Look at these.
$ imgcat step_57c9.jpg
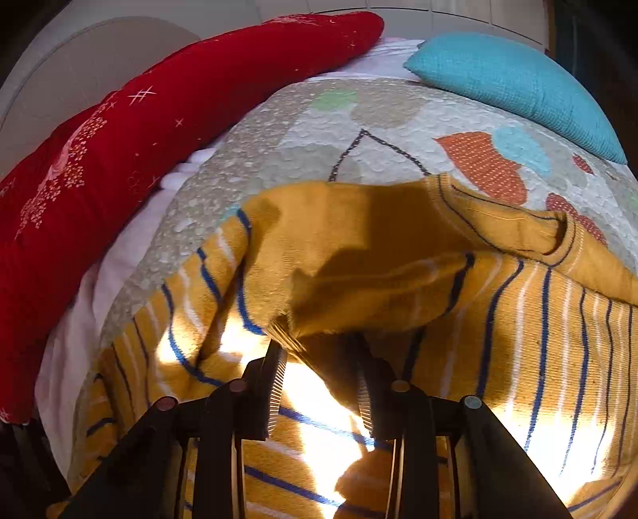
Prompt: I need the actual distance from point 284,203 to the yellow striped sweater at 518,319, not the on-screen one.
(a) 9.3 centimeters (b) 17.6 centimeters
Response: b

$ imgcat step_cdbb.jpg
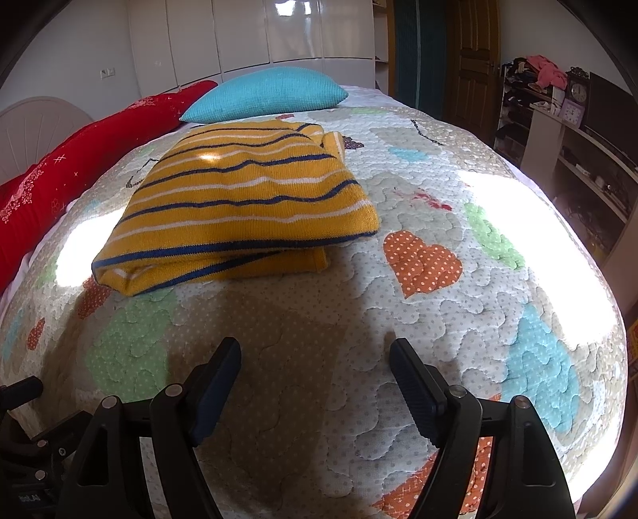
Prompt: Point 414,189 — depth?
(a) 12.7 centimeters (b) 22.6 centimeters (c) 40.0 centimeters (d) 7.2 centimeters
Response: b

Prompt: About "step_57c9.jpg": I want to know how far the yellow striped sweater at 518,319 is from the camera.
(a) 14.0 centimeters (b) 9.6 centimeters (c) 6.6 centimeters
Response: b

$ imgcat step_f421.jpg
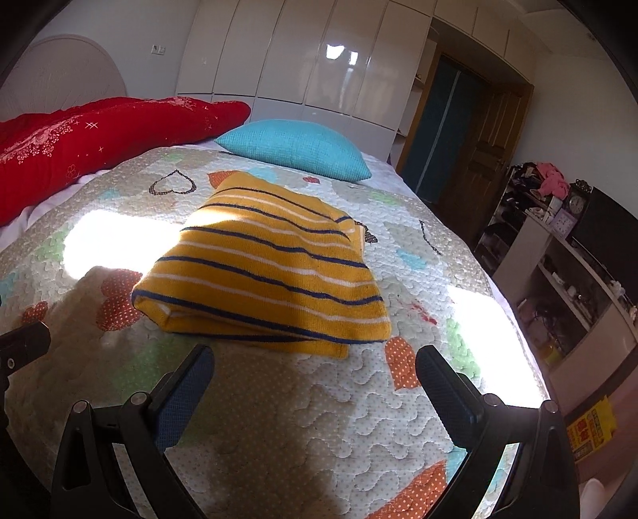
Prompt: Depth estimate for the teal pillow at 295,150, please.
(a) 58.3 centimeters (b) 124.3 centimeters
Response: a

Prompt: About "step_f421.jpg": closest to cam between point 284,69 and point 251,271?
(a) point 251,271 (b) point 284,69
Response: a

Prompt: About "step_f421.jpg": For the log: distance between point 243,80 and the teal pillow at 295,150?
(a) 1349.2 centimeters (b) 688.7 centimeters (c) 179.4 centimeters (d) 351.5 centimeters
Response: c

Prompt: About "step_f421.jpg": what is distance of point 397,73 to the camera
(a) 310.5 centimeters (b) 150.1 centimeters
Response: b

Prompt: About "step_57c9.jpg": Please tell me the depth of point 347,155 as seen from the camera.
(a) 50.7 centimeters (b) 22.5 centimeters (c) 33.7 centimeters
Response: b

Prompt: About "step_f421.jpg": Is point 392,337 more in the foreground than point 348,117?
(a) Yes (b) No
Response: a

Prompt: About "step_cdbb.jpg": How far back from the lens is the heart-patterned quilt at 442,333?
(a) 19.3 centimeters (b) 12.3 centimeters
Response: b

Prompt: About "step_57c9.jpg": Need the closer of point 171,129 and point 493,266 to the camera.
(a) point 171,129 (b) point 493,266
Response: b

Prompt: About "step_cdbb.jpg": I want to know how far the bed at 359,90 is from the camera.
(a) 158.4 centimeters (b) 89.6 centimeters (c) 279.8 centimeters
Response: b

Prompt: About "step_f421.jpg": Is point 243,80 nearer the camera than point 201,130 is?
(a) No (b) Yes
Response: a

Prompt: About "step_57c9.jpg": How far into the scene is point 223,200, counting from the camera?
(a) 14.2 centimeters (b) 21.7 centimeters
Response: b

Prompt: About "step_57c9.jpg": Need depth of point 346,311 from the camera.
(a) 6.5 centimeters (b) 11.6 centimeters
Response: b

